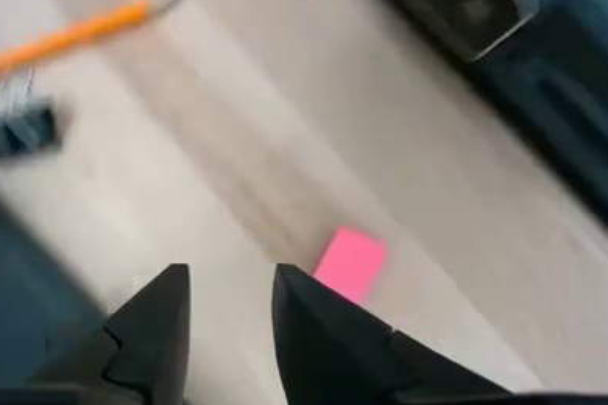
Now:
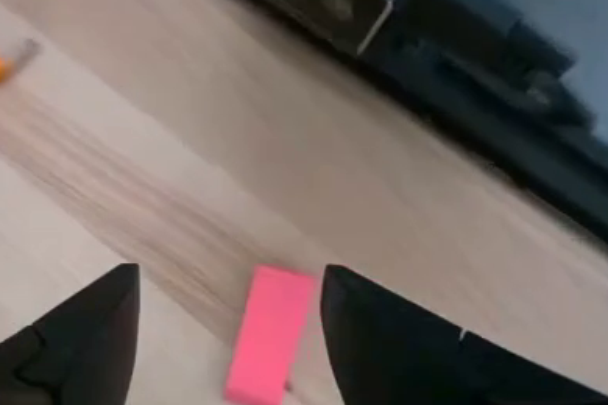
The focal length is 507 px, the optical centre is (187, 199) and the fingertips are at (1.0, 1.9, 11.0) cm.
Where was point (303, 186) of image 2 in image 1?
[393, 165]
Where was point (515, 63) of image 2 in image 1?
out of view
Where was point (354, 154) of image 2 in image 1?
[445, 148]
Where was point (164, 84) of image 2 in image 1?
[289, 54]
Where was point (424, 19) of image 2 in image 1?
[547, 38]
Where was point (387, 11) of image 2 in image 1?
[520, 24]
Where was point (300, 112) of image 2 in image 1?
[404, 101]
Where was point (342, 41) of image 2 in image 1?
[463, 44]
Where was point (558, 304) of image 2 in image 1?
[601, 316]
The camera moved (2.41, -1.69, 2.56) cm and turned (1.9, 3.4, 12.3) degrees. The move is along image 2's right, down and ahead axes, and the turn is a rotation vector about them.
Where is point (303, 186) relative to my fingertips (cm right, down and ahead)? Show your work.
In image 1: (393, 165)
Lens distortion: small
Corrected for the turn = (393, 165) rotated by (-1.9, -3.4, -12.3) degrees = (349, 143)
Disparity in x = 349 - 303 = 46 px
Pixels from centre = 349 - 187 = 162 px
Depth = (focal length · move right - pixels from centre · move ahead) / disparity = (507 · 2.41 - 162 · 2.56) / 46 = (1221.87 - 414.72) / 46 = 807.15 / 46 = 17.5 cm
Right of the camera = (x - centre x) · depth / focal length = (303 - 187) · 17.5 / 507 = 4.0 cm
Down from the camera = (y - centre y) · depth / focal length = (186 - 199) · 17.5 / 507 = -0.4 cm
From the fingertips = (right, down, depth) - fingertips = (4.0, -0.4, 17.5) - (1.0, 1.9, 11.0) = (3.0, -2.3, 6.5) cm
Would closing now pinch that exact spot? no
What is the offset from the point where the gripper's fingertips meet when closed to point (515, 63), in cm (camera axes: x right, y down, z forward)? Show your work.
In image 1: out of view, so can't triangulate
Depth by eye ≈ 12.3 cm
Right of the camera ≈ 8.1 cm
Down from the camera ≈ -3.4 cm
From the fingertips = (right, down, depth) - fingertips = (8.1, -3.4, 12.3) - (1.0, 1.9, 11.0) = (7.1, -5.3, 1.3) cm
Would closing now pinch that exact spot? no
